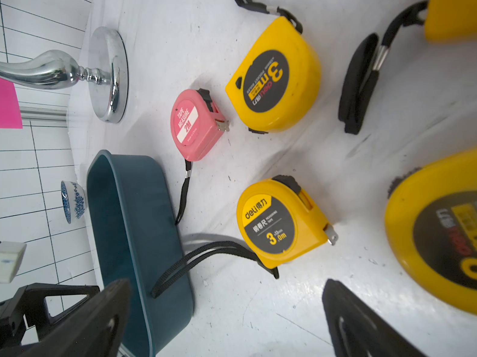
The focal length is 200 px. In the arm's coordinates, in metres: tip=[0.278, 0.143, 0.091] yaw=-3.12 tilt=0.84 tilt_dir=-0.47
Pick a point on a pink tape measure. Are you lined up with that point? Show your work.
Pink tape measure: at (199, 124)
Where the gripper would land if lowered straight down: (285, 252)
Gap right in the picture ≈ -0.089 m
Gap up in the picture ≈ 0.085 m
Picture right, in the arm's axes = (cos(yaw), sin(yaw)) = (cos(-3.12), sin(-3.12)) = (-1.000, -0.022)
Picture up, in the arm's axes = (-sin(yaw), cos(yaw)) = (0.022, -1.000)
Move = gap right × picture right + gap up × picture up = -0.089 × (-1.000, -0.022) + 0.085 × (0.022, -1.000) = (0.091, -0.083) m
Target = tip + move = (0.278, 0.143) + (0.091, -0.083) = (0.369, 0.060) m
Distance to move = √(0.091² + (-0.083)²) = 0.123 m
Lined up (within 0.02 m)? 0.123 ≥ 0.02, so no
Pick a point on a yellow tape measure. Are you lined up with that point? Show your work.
Yellow tape measure: at (283, 225)
Where the gripper would land if lowered straight down: (285, 252)
Gap right in the picture ≈ -0.001 m
Gap up in the picture ≈ 0.017 m
Picture right, in the arm's axes = (cos(yaw), sin(yaw)) = (cos(-3.12), sin(-3.12)) = (-1.000, -0.022)
Picture up, in the arm's axes = (-sin(yaw), cos(yaw)) = (0.022, -1.000)
Move = gap right × picture right + gap up × picture up = -0.001 × (-1.000, -0.022) + 0.017 × (0.022, -1.000) = (0.001, -0.017) m
Target = tip + move = (0.278, 0.143) + (0.001, -0.017) = (0.279, 0.126) m
Distance to move = √(0.001² + (-0.017)²) = 0.017 m
Lined up (within 0.02 m)? 0.017 < 0.02, so yes
